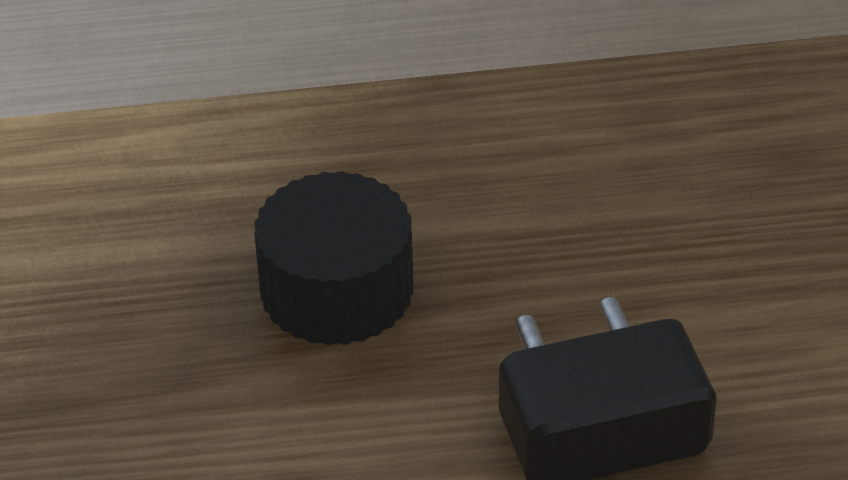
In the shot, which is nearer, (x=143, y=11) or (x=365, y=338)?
(x=365, y=338)

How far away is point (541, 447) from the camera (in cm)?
48.0

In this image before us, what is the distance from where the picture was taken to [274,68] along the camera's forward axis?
652 mm

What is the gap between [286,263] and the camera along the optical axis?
0.512m

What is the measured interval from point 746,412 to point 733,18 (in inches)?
7.24

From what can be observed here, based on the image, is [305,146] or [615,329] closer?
[615,329]

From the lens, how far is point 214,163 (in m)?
0.565

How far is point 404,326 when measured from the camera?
1.726ft

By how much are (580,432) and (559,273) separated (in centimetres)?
6.5

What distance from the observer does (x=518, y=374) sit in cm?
48.8

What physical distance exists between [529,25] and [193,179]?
132 millimetres

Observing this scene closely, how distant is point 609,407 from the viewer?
480 mm

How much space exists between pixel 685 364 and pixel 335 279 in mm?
77

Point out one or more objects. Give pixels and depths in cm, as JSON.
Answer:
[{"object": "plug", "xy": [605, 399], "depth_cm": 48.2}]

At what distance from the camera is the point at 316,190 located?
0.529 metres

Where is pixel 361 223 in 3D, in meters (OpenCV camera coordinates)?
(-0.014, -0.004, 0.521)

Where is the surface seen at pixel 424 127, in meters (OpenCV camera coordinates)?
(0.000, -0.027, 0.573)

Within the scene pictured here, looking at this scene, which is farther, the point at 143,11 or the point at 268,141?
the point at 143,11
